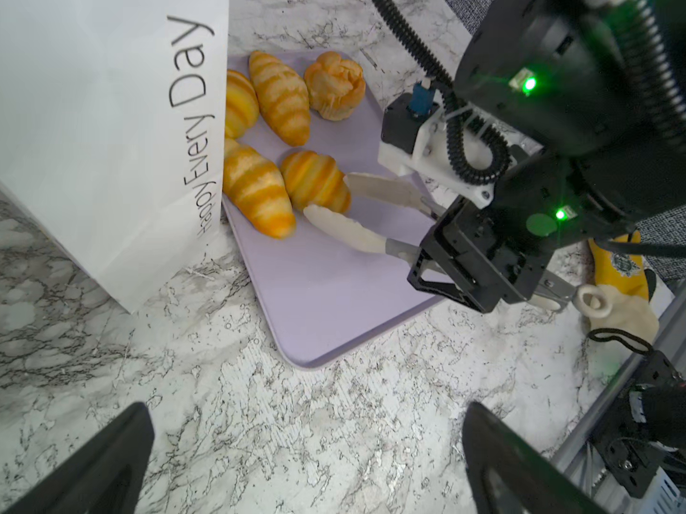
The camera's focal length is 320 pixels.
How much up-down offset separates the croissant seen at (279, 85) from the TCP's approach line in the tool frame? Jog 69 mm up.
whats the distance to the white paper bag seen at (57, 50) from the gripper fingers The white paper bag seen at (57, 50) is 129 mm away.
Is the croissant seen at (279, 85) beyond where the jaws end up after a 800 mm advance along their pointing direction? Write 1 for yes and 0 for no. 0
How much more forward travel do the fingers need to be level with the lilac tray seen at (336, 294)? 226 mm or so.
How big is the sideways gap from the hand to the lilac tray seen at (336, 294), and which way? 39 mm to the right to line up with the lilac tray seen at (336, 294).
The croissant seen at (279, 85), left of the hand or right of it? Left, no doubt.
